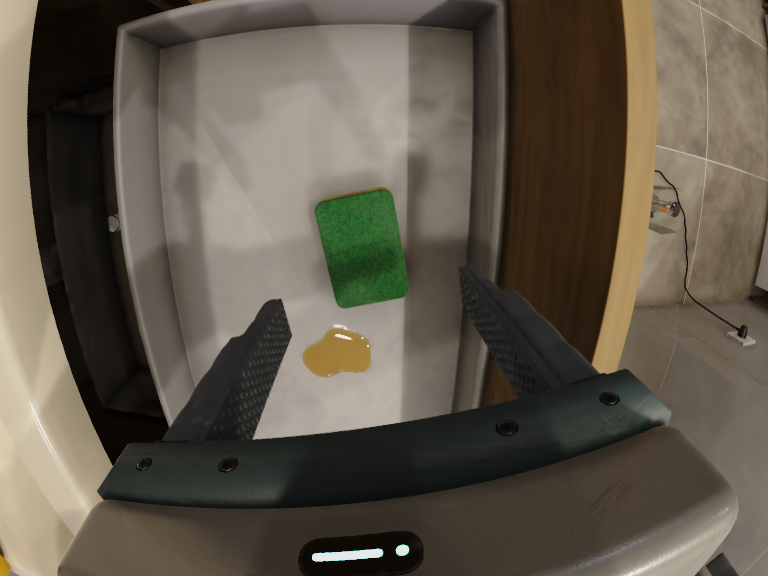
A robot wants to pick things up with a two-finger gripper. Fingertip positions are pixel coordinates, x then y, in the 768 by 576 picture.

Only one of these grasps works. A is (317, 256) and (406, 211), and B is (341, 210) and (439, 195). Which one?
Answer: A

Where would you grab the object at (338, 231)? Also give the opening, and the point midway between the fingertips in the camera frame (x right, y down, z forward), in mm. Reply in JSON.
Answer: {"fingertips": [[316, 254], [411, 235]], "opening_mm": 87, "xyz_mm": [-18, -38, 332]}

